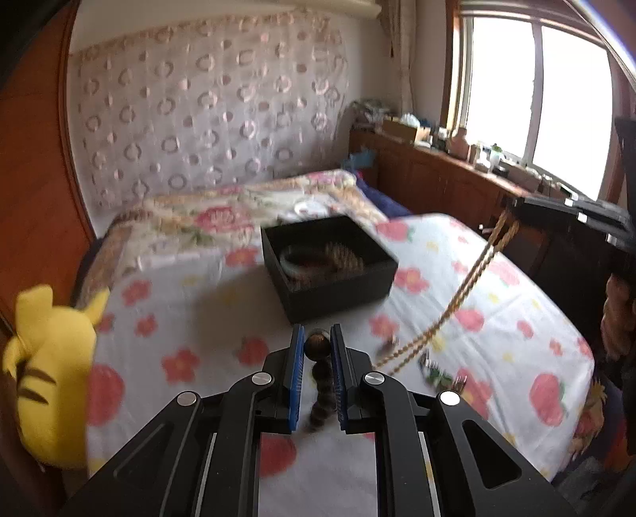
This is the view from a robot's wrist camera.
the spot at pixel column 474, row 153 or the spot at pixel column 448, row 335 farther away = spot at pixel column 474, row 153
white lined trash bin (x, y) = no white lined trash bin in this image
farther of the black open box at column 338, row 278 and the spot at pixel column 489, row 137 = spot at pixel column 489, row 137
